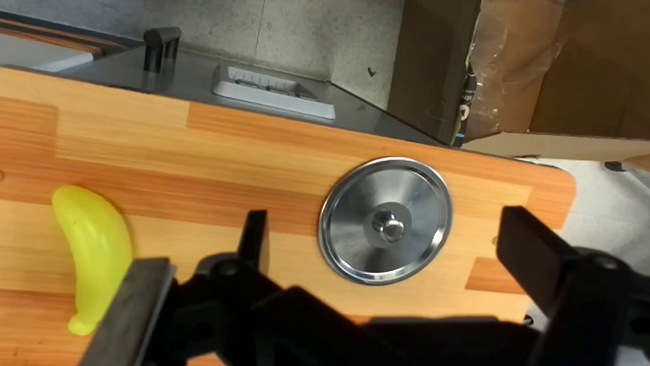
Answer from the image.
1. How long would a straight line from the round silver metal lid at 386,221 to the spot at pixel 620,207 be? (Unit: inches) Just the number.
45.7
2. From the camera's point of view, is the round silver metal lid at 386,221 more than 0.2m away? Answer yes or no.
yes
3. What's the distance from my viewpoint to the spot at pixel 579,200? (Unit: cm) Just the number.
114.7
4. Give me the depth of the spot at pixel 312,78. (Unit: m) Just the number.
0.850
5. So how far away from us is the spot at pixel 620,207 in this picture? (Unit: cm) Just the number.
118.1
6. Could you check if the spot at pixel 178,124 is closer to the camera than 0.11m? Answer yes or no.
no
